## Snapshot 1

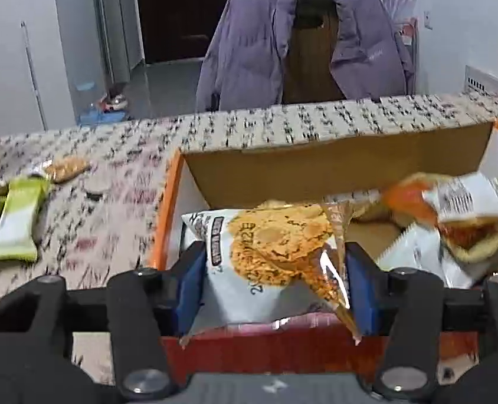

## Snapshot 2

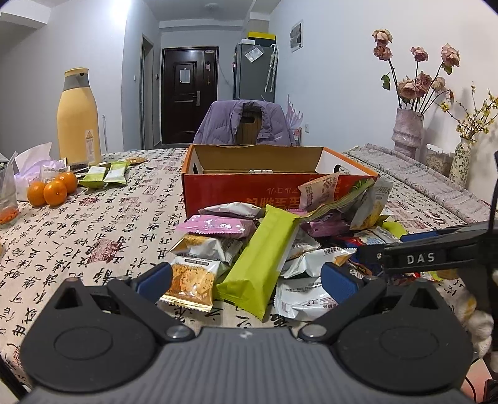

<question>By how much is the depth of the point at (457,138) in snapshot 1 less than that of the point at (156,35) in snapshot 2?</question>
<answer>112.7 inches</answer>
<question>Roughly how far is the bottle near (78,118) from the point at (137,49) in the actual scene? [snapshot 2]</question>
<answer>120.2 inches</answer>
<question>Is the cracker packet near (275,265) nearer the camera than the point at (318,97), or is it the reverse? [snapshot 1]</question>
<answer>The cracker packet near (275,265)</answer>
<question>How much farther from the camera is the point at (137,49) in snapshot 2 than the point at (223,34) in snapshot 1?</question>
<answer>51.4 inches</answer>
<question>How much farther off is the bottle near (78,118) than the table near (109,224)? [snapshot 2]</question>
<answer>7.0 inches</answer>
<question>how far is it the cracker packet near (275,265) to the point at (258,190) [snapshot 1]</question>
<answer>11.1 inches</answer>
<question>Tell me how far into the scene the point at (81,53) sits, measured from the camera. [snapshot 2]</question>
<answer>72.1 inches</answer>
